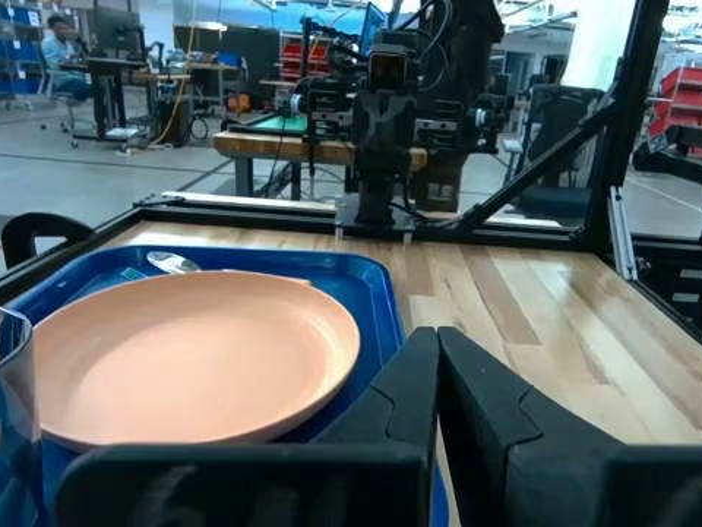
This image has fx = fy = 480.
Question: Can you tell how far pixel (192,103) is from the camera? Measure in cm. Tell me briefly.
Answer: About 536.5 cm from the camera.

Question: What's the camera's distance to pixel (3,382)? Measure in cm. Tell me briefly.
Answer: 22.6 cm or so.

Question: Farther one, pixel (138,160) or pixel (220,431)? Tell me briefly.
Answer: Pixel (138,160).

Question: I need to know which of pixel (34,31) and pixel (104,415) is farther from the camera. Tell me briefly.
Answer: The farther one is pixel (34,31).

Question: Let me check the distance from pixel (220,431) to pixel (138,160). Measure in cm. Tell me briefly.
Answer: About 514.2 cm apart.

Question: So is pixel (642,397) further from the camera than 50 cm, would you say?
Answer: Nope.

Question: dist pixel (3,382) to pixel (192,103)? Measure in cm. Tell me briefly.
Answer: About 566.6 cm, straight-line.

